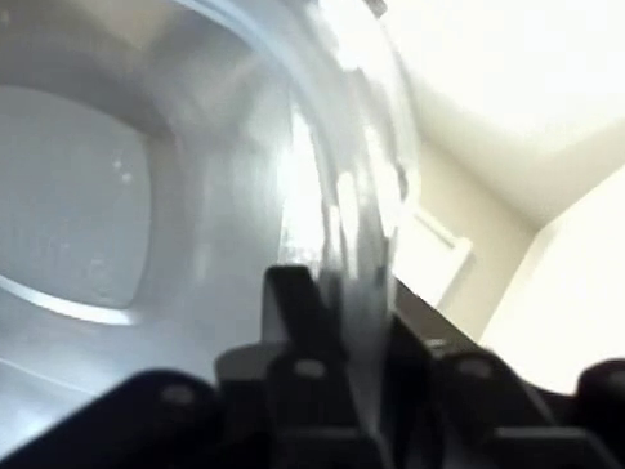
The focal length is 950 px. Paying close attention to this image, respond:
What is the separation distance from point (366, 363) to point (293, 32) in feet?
0.17

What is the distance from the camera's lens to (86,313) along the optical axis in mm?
211

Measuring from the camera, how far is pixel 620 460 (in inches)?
4.95

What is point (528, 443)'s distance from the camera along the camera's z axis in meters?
0.11

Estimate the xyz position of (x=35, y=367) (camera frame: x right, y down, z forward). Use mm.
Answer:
(-66, 32, 217)

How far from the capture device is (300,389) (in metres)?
0.12

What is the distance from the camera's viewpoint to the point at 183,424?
0.12 metres

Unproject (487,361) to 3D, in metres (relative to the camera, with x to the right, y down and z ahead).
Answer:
(0.023, 0.017, 0.134)

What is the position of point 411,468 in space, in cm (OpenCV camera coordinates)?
(1.4, 3.5, 14.3)

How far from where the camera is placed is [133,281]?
0.21 m

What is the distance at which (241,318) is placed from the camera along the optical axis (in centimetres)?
20.4

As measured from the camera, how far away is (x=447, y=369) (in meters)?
0.13

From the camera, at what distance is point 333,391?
0.12 meters
